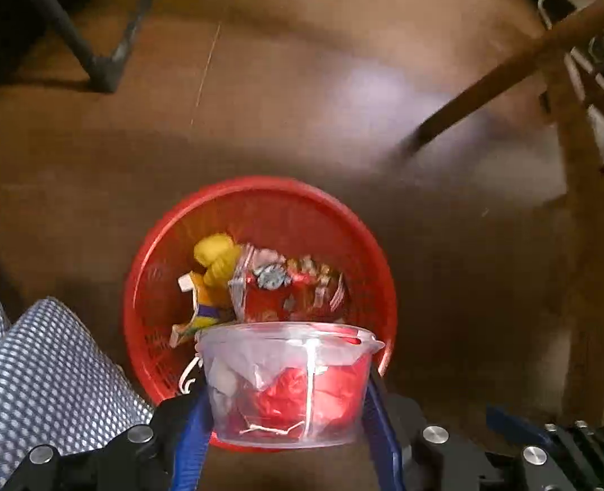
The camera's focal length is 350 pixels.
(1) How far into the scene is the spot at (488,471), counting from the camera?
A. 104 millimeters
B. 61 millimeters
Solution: B
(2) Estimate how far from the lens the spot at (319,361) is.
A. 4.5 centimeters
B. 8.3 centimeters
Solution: B
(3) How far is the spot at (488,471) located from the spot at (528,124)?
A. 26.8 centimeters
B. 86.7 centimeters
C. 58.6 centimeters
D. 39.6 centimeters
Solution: B
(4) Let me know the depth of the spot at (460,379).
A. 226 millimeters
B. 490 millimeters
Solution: B
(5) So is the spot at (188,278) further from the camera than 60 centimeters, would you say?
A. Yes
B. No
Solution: B
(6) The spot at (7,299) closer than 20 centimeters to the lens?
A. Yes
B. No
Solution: B
